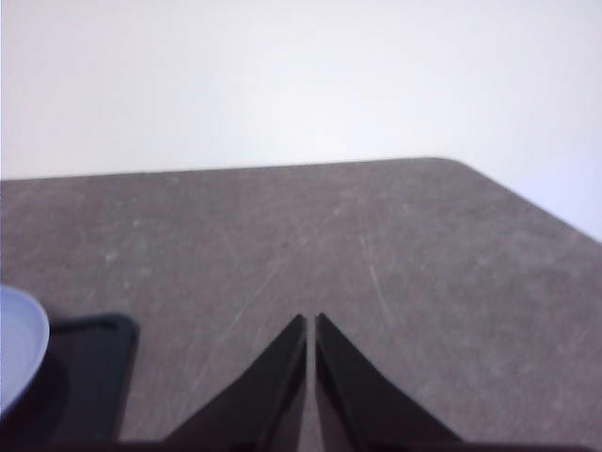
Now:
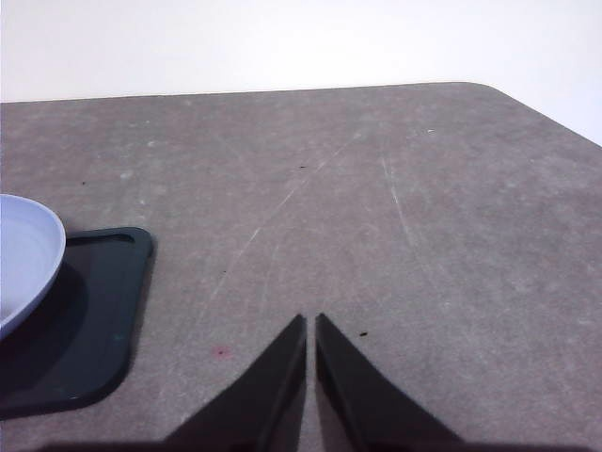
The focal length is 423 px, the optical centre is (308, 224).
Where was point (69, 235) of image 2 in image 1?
[52, 325]
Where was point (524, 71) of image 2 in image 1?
[490, 147]
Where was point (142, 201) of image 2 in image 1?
[126, 285]
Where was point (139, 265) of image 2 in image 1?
[121, 354]
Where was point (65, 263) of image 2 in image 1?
[49, 353]
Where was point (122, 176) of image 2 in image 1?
[107, 258]
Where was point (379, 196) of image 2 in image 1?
[358, 275]
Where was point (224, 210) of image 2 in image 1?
[207, 292]
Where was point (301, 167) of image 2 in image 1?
[283, 245]
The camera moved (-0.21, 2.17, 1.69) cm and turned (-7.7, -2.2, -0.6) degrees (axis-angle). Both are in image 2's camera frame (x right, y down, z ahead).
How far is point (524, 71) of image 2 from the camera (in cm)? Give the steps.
In image 1: (490, 147)
Lens distortion: small
With the camera's turn undone = (490, 147) rotated by (7.7, 2.2, 0.6) degrees = (517, 87)
Disparity in y = 87 − 71 = 16 px
Pixels from centre = 87 − 224 = -137 px
Depth = (focal length × move down − pixels from centre × move ahead) / disparity = (423 × 2.17 − (-137) × 1.69) / 16 = (917.91 − (-231.53)) / 16 = 1149.44 / 16 = 71.8 cm
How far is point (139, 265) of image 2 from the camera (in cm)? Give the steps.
In image 1: (121, 354)
Lens distortion: small
With the camera's turn undone = (121, 354) rotated by (7.7, 2.2, 0.6) degrees = (144, 291)
Disparity in y = 291 − 265 = 26 px
Pixels from centre = 291 − 224 = 67 px
Depth = (focal length × move down − pixels from centre × move ahead) / disparity = (423 × 2.17 − 67 × 1.69) / 26 = (917.91 − 113.23) / 26 = 804.68 / 26 = 30.9 cm
